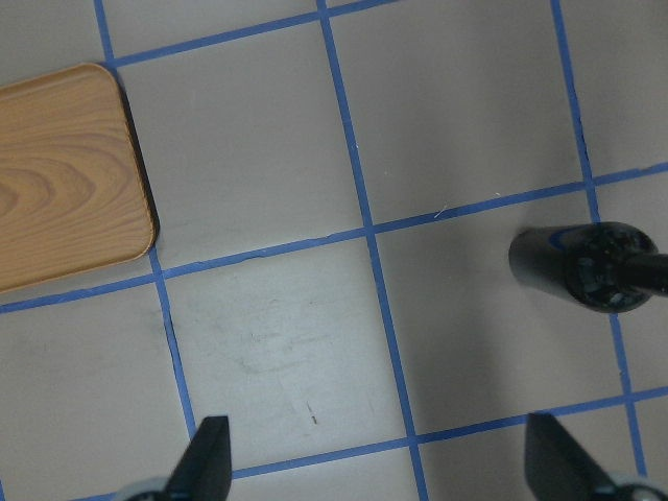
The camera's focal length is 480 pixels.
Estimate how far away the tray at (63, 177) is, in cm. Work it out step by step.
True size ~ 21.9 cm
Opposite edges: (34, 78), (83, 271)
Size in pixels = sqrt((83 - 34)**2 + (271 - 78)**2) = 199 px
Distance = focal length * true size / size in pixels = 480 * 21.9 / 199 = 52.8 cm
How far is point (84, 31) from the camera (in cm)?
53.3
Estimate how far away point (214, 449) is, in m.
0.129
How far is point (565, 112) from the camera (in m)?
0.518
